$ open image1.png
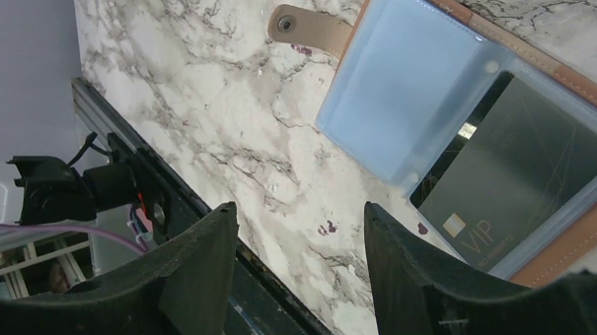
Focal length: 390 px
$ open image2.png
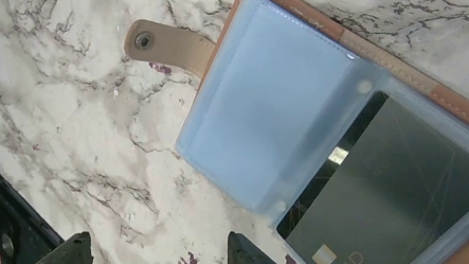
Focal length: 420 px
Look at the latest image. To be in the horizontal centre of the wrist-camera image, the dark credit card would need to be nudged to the left.
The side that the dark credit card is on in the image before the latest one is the right.
